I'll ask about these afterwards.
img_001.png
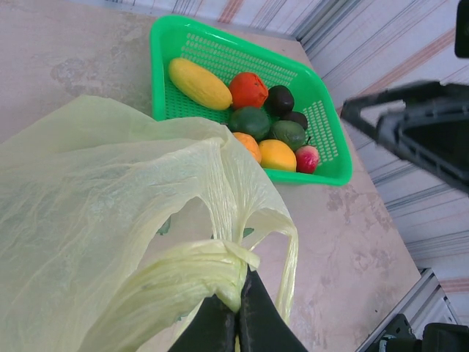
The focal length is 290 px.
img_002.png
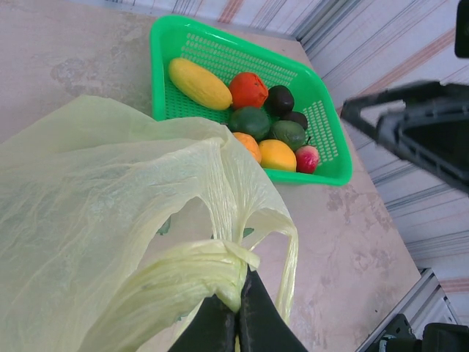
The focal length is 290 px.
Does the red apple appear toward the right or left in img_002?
Right.
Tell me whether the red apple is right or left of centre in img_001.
Right.
